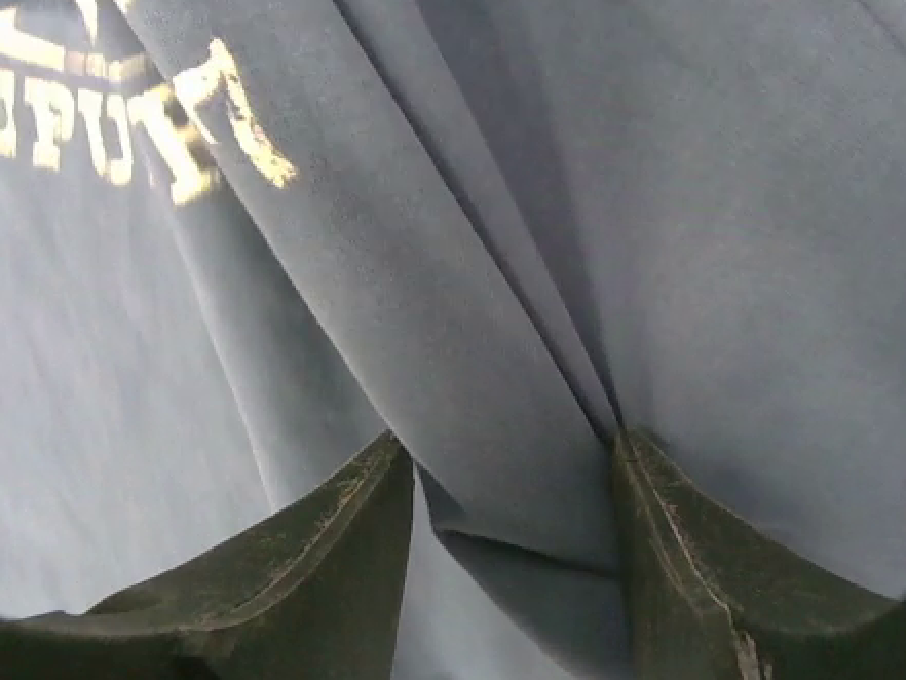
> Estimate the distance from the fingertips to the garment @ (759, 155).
0.067 m.
